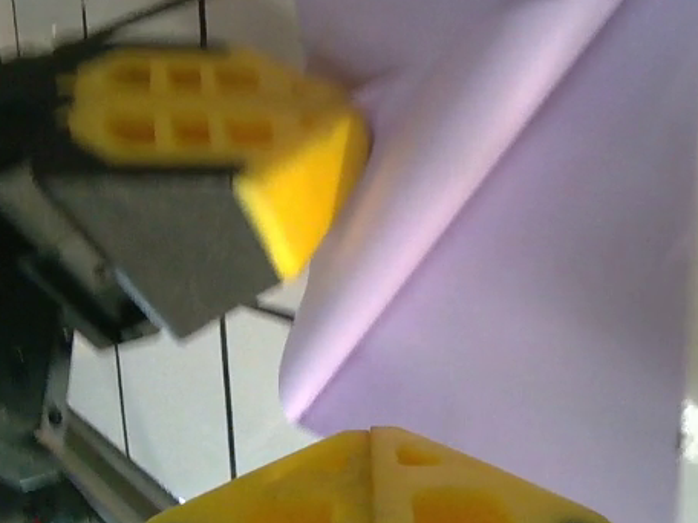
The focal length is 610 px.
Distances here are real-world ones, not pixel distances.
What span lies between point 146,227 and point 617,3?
0.309 feet

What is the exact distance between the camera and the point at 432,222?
12.6 centimetres

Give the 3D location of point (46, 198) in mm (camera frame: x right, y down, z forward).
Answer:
(-56, -12, 111)

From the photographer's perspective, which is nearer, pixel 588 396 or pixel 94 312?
pixel 588 396

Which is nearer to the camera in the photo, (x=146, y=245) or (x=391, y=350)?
(x=146, y=245)

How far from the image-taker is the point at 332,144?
130 mm

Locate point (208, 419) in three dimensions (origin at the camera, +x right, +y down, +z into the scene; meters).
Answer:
(-0.053, 0.060, 0.233)

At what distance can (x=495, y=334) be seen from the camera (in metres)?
0.129

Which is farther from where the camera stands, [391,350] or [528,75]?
[391,350]

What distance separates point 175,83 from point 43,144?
3.3 cm

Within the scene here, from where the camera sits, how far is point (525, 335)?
0.404ft

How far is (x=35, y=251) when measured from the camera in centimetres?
12.7

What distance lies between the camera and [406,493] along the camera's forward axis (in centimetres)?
7.1

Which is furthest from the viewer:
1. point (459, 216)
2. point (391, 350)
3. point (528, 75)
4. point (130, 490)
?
point (130, 490)

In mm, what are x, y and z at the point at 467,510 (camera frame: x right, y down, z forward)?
(14, 29, 72)

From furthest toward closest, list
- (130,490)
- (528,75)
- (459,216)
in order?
(130,490) > (459,216) > (528,75)

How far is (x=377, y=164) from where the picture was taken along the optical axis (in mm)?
140

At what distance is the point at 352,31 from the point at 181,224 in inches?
2.54

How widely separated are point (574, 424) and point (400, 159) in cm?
6.4

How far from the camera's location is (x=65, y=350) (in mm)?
140

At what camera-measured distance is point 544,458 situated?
0.125m

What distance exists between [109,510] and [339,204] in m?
0.277

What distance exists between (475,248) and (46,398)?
3.75 inches
